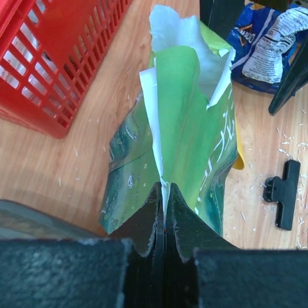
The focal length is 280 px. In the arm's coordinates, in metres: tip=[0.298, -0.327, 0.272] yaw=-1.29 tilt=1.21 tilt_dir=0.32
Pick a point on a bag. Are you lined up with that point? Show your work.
Bag: at (192, 128)
Going straight down, the gripper lands at: (165, 189)
Error right in the picture ≈ 0.015 m
Error up in the picture ≈ 0.035 m
Picture right, in the arm's axes = (cos(yaw), sin(yaw)) = (cos(-1.29), sin(-1.29)) = (0.277, -0.961)
Picture up, in the arm's axes = (-sin(yaw), cos(yaw)) = (0.961, 0.277)
Move = error right × picture right + error up × picture up = 0.015 × (0.277, -0.961) + 0.035 × (0.961, 0.277) = (0.038, -0.005) m
Goal = tip + move = (0.298, -0.327) + (0.038, -0.005) = (0.336, -0.332) m
Length of the move = √(0.038² + (-0.005)²) = 0.038 m
Lined up (within 0.02 m)? 0.038 ≥ 0.02, so no
